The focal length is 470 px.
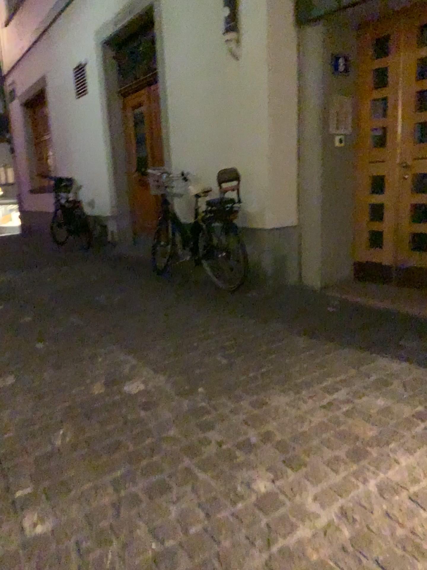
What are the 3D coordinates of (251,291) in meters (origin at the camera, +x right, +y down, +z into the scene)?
(0.33, 0.11, 4.04)

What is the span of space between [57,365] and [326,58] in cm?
307

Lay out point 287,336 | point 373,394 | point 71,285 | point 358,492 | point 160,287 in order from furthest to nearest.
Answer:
point 71,285 → point 160,287 → point 287,336 → point 373,394 → point 358,492

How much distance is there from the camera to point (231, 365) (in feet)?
8.97

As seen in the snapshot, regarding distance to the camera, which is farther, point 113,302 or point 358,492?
point 113,302

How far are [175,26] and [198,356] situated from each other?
11.9ft

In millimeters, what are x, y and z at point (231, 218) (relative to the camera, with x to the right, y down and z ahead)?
(172, -555, 4305)

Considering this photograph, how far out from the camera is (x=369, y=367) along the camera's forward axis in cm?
259

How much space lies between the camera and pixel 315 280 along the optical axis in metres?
4.08

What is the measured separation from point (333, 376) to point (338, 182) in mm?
2107

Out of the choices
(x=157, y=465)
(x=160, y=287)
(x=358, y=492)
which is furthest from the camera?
(x=160, y=287)

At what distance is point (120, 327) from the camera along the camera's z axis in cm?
342

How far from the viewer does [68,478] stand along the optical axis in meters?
1.82

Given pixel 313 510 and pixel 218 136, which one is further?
pixel 218 136

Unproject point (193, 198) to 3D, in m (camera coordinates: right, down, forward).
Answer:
(-0.19, -0.79, 4.63)

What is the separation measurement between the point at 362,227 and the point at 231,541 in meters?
3.19

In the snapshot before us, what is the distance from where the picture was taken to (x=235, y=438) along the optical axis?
2021mm

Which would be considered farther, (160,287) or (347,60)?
(160,287)

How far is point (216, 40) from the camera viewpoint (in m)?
4.24

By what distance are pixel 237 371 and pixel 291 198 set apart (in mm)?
1910

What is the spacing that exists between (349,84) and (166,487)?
11.4 ft

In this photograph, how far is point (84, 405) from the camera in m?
2.36

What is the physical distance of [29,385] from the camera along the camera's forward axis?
2.61m
